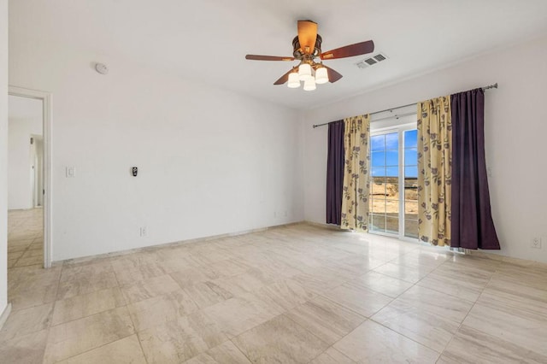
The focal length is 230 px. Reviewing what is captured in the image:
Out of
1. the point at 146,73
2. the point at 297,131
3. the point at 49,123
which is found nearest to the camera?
the point at 49,123

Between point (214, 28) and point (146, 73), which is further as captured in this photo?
point (146, 73)

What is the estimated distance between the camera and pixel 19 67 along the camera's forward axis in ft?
8.79

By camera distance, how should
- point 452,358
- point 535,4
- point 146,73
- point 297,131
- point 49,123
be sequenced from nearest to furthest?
point 452,358 < point 535,4 < point 49,123 < point 146,73 < point 297,131

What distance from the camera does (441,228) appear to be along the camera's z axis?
3.35 metres

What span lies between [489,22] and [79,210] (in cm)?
532

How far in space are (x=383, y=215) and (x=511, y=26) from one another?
299 centimetres

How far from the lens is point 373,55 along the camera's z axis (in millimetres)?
3062

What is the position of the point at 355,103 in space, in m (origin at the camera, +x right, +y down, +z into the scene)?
(1.62, -1.55, 4.54)

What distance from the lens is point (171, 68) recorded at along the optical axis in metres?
3.48

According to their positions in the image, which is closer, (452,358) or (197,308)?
(452,358)

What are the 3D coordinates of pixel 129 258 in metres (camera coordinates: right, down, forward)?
(-1.98, 1.05, 3.15)

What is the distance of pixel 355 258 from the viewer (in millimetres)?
3150

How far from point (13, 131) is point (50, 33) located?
6856 millimetres

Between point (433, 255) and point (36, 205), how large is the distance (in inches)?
438

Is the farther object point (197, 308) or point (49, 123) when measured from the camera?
point (49, 123)

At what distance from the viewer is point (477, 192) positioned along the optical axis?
10.1 feet

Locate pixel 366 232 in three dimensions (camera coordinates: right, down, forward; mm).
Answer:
(1794, 984, 4430)

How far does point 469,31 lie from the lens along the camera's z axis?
2.60m

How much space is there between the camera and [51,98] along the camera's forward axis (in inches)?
112

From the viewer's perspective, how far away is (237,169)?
4.50m

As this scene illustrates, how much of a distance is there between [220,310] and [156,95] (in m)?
3.23

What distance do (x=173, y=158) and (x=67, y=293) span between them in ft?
7.04
